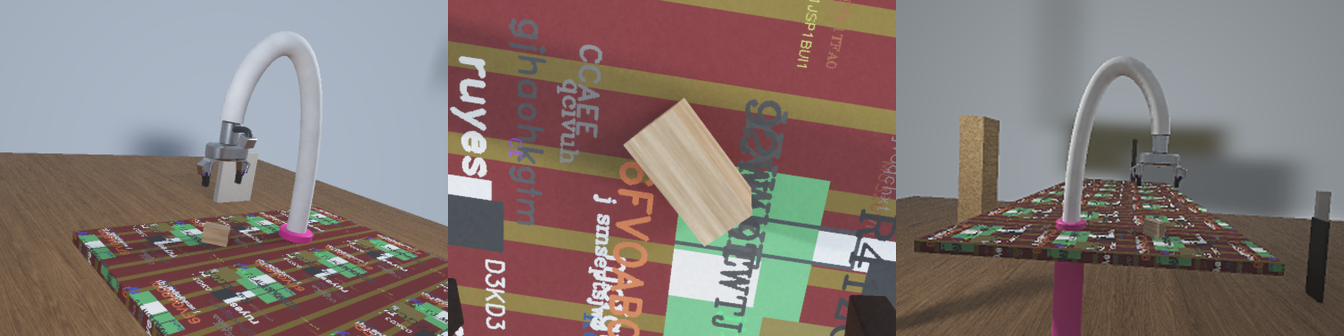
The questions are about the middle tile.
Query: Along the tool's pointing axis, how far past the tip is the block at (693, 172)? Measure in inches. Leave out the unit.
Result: 3.9
